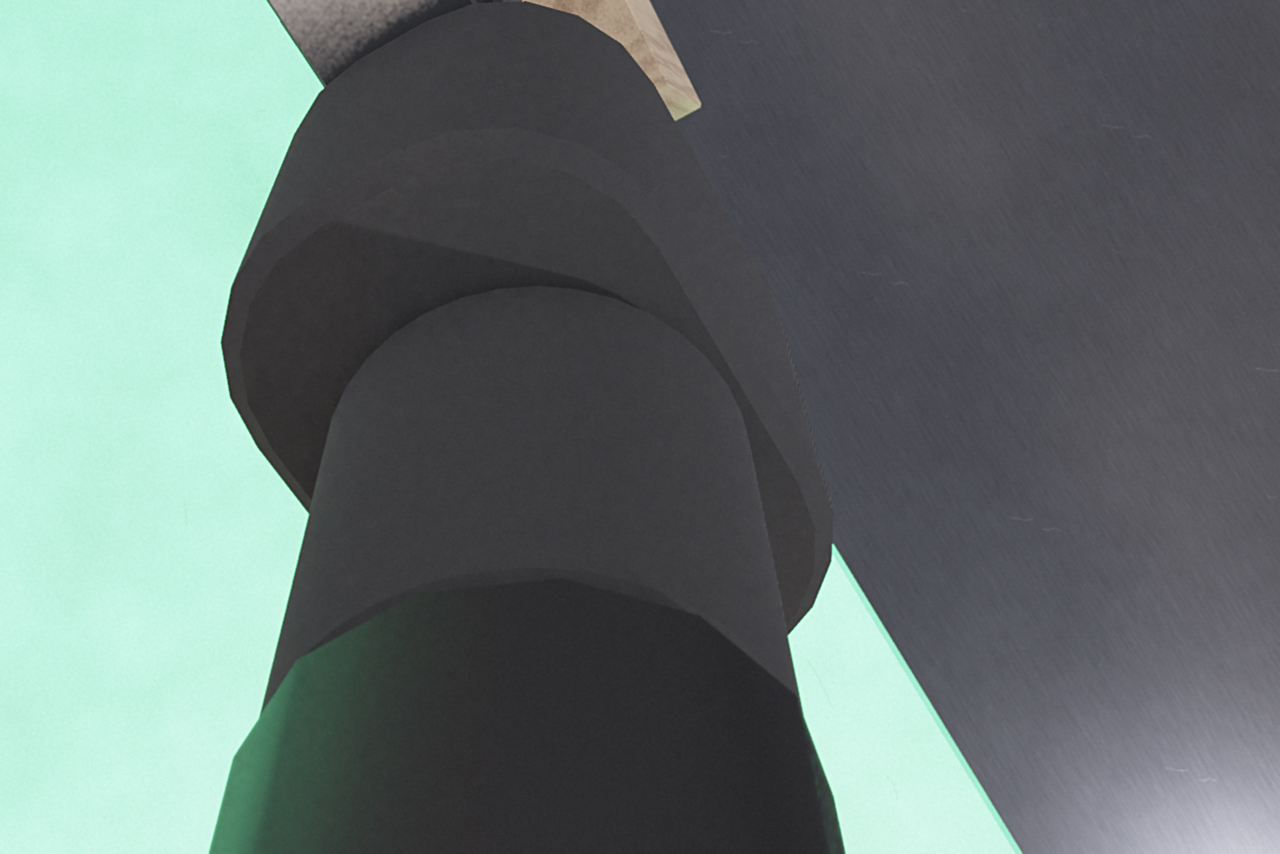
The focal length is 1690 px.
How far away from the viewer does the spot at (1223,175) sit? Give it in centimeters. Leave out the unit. 140.0
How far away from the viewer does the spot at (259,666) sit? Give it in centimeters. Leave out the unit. 55.0
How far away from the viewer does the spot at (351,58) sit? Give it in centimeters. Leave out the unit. 21.7
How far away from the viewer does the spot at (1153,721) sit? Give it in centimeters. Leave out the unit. 137.3
